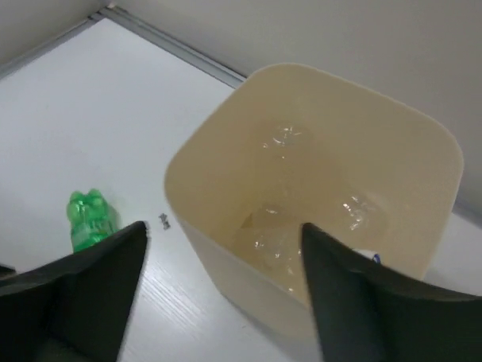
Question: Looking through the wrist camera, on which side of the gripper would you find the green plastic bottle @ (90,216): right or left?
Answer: left

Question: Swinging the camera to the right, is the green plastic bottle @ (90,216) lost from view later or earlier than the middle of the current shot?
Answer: earlier

